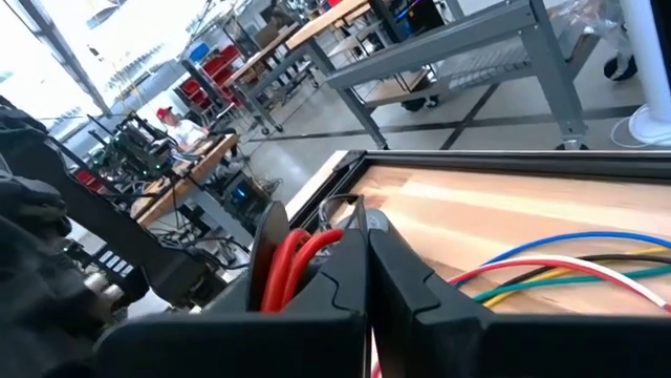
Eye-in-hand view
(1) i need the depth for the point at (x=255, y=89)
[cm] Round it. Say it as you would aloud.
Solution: Four hundred eighty-three centimetres
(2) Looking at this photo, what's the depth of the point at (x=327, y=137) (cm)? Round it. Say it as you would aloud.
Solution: Three hundred fifty-three centimetres
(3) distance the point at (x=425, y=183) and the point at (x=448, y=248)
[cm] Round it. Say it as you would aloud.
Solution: Fourteen centimetres
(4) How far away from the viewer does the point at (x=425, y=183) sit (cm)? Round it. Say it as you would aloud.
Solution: Fifty-one centimetres
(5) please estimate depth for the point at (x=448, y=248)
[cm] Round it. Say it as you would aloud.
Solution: Thirty-nine centimetres
